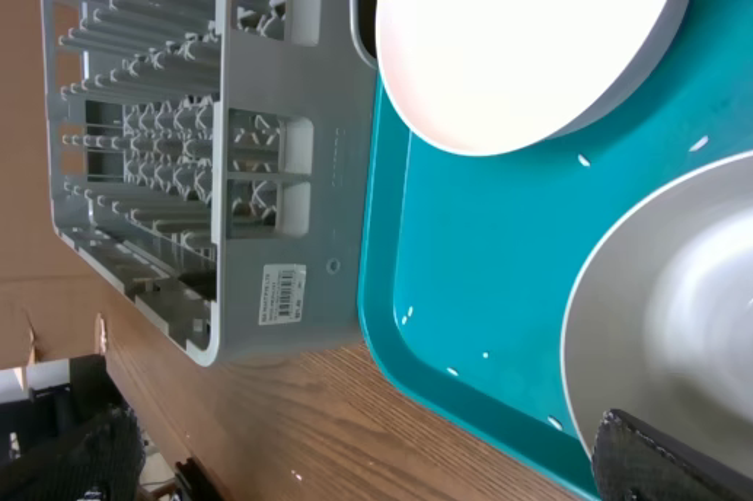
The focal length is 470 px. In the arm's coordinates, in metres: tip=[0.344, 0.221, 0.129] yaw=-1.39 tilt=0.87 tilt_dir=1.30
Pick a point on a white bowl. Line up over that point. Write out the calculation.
White bowl: pixel (734, 335)
Spot straight below the gripper: (561, 351)
Offset right in the picture ≈ 0.039 m
Offset up in the picture ≈ 0.005 m
Picture right, in the arm's axes = (cos(yaw), sin(yaw)) = (cos(-1.39), sin(-1.39)) = (0.180, -0.984)
Picture up, in the arm's axes = (-sin(yaw), cos(yaw)) = (0.984, 0.180)
Move = offset right × picture right + offset up × picture up = 0.039 × (0.180, -0.984) + 0.005 × (0.984, 0.180) = (0.012, -0.037) m
Target = tip + move = (0.344, 0.221) + (0.012, -0.037) = (0.356, 0.184) m
Distance to move = √(0.012² + (-0.037)²) = 0.039 m
Lined up to begin with (within 0.02 m)? 0.039 ≥ 0.02, so no
